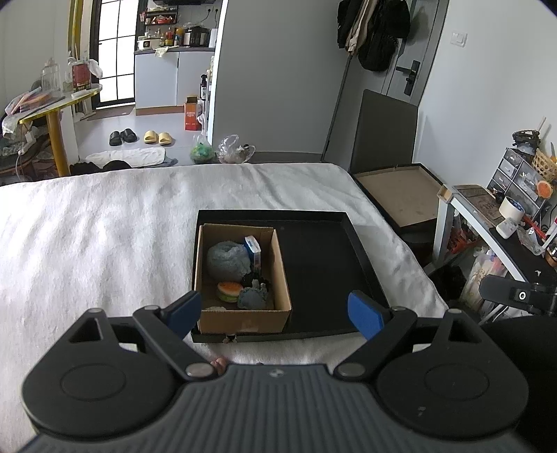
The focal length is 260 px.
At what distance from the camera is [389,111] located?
38.26 inches

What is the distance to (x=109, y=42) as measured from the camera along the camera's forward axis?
6.309ft

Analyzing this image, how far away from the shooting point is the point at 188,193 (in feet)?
2.44

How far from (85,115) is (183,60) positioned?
1366 millimetres

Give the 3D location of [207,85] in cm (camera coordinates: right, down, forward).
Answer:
(-50.0, -107.0, 163.3)

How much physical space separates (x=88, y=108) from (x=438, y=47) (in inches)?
136.39

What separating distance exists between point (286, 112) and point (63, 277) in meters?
1.67

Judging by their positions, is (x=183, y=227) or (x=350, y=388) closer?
(x=350, y=388)

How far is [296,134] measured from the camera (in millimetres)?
1845

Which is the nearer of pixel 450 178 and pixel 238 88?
pixel 450 178

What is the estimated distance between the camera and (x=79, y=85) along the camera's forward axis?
0.77m

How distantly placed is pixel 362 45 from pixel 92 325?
166.3cm

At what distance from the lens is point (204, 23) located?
2.15m

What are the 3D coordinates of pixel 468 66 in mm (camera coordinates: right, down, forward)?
(827, -712, 702)

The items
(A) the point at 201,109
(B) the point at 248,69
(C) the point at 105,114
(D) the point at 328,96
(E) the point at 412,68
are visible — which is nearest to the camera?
(E) the point at 412,68

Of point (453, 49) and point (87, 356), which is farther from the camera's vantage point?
point (453, 49)

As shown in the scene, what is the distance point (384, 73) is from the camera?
1.23m

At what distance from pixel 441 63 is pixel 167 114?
249.4cm

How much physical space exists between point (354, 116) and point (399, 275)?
4.459 feet

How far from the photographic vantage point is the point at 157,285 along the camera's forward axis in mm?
481

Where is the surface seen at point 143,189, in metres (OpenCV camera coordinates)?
(-0.412, -0.133, 0.728)

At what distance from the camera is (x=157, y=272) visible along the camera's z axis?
50.5 centimetres

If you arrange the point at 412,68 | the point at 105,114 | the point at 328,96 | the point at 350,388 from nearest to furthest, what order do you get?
the point at 350,388 → the point at 412,68 → the point at 328,96 → the point at 105,114
